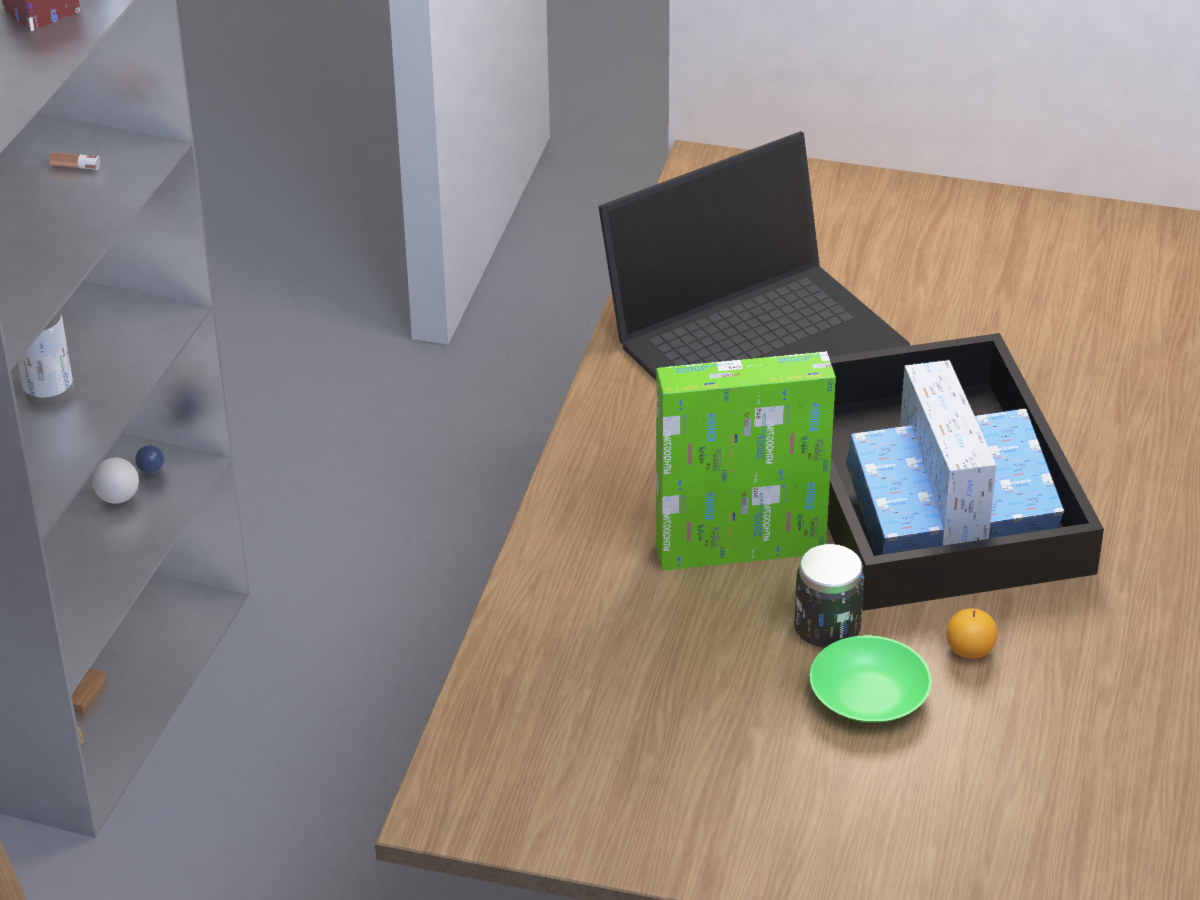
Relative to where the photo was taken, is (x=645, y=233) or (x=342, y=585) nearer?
(x=645, y=233)

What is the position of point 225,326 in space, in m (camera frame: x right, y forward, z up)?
(-0.656, 4.839, 0.216)

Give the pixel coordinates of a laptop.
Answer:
[730,267]

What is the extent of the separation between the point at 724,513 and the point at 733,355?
0.41m

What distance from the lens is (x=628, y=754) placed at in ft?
10.43

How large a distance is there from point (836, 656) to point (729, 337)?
0.64m

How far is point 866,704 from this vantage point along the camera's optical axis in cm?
323.3

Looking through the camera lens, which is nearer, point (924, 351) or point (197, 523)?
point (924, 351)

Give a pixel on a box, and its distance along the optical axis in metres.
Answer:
(950,450), 3.342 metres

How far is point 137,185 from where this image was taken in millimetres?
3684

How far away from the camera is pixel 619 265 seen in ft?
12.16

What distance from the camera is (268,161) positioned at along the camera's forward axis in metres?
5.23

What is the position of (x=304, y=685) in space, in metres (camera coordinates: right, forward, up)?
(-0.444, 4.156, -0.354)

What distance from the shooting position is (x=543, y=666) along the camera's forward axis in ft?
10.80

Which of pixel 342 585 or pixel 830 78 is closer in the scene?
pixel 830 78

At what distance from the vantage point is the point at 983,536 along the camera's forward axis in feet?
11.13

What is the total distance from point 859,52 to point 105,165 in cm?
108.6

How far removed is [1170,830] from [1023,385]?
711mm

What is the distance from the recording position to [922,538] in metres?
3.39
